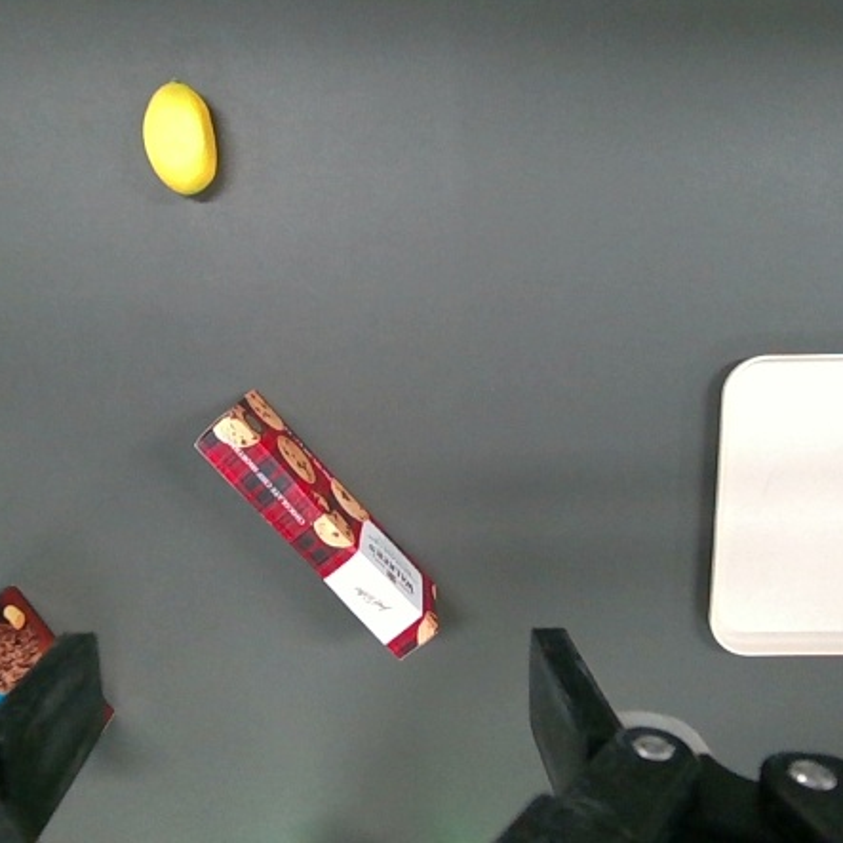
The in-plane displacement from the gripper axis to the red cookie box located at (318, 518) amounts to 0.019 m left and 0.101 m down.
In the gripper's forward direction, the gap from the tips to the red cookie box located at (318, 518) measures 0.371 m.
